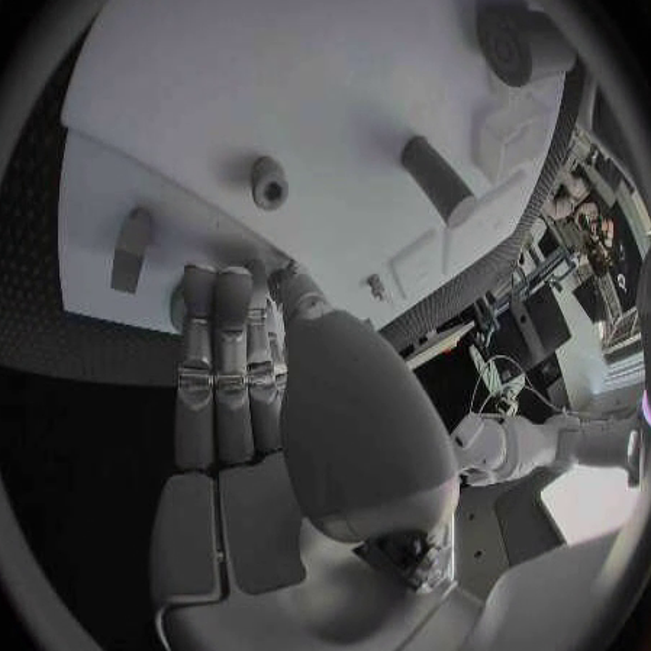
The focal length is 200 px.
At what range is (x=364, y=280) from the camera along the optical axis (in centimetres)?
18.5

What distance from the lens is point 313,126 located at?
0.187ft

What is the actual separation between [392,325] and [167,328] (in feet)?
1.185

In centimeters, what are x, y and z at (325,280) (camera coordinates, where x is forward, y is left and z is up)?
(15.8, 0.0, 2.9)

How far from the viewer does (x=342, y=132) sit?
6.2 cm

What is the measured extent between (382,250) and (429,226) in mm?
46

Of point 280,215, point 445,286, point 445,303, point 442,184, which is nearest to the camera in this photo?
point 442,184

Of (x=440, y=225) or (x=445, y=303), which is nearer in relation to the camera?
(x=440, y=225)

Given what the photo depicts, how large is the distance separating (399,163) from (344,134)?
0.113 ft

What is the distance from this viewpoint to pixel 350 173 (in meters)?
0.079

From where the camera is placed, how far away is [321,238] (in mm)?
110

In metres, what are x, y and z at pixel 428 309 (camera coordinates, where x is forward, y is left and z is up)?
(0.389, -0.223, 0.028)

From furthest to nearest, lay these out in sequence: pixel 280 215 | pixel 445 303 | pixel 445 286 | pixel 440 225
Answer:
pixel 445 303
pixel 445 286
pixel 440 225
pixel 280 215

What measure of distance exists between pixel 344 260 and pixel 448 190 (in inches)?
3.57

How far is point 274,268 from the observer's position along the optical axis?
0.128 metres

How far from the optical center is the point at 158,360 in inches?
6.11

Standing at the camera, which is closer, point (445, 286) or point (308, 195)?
point (308, 195)

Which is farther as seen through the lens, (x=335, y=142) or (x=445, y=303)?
(x=445, y=303)

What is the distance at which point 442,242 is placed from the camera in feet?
0.574

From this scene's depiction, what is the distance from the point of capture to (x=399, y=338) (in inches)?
20.02

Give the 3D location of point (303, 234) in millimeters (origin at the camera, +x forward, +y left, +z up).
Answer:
(101, 11, 40)

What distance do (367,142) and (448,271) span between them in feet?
0.797

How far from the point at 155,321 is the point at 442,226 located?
0.814 feet
